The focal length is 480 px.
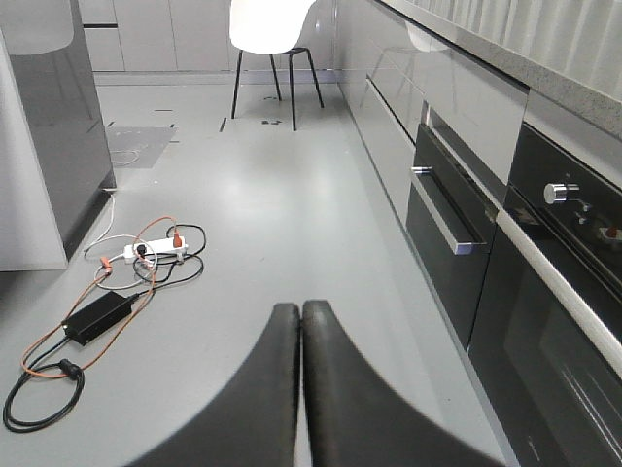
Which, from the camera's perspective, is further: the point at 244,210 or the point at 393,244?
the point at 244,210

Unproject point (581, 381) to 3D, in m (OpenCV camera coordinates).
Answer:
(0.427, 0.254, 0.729)

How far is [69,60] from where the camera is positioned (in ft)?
5.788

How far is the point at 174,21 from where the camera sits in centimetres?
365.2

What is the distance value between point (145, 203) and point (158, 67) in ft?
6.814

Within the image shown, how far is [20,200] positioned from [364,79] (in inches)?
65.71

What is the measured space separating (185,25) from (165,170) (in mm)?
1742

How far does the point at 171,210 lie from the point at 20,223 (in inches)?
23.40

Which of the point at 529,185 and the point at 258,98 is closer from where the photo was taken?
the point at 529,185

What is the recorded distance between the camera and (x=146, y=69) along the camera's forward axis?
3.824 meters

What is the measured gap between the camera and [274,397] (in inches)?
2.98

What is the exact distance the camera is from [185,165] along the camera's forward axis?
2.475m

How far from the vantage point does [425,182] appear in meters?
1.415

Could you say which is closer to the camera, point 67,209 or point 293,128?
point 67,209

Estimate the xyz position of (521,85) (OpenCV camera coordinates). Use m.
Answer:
(0.394, -0.226, 0.855)

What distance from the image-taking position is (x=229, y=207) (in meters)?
2.085

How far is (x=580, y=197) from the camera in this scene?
710 millimetres
